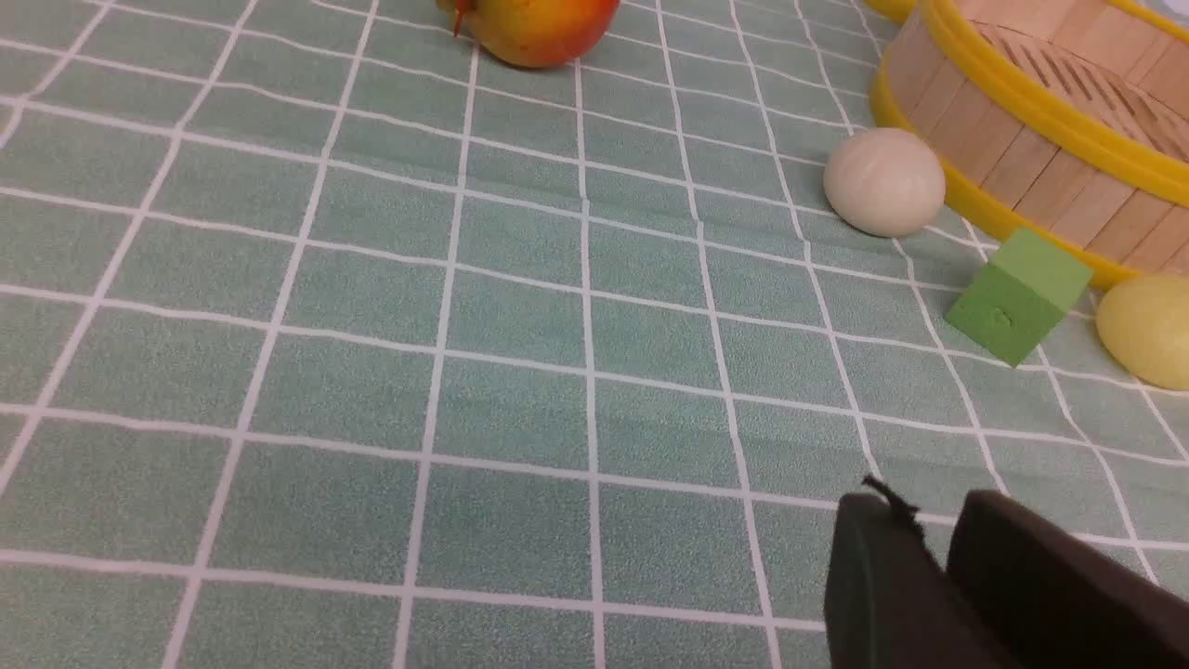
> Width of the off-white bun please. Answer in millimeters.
51 mm
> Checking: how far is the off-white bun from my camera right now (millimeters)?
356 mm
